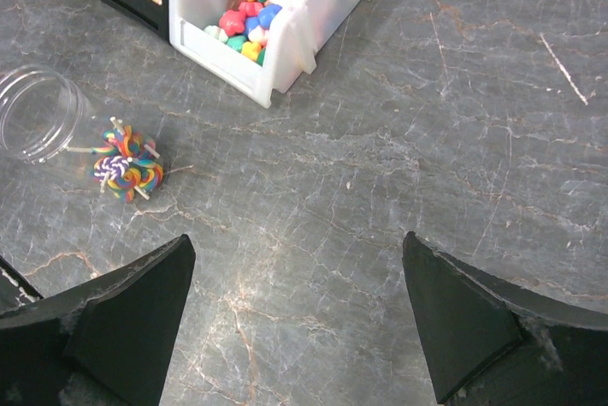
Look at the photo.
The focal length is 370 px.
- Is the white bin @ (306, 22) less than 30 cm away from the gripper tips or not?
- Yes.
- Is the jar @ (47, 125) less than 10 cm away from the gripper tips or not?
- No.
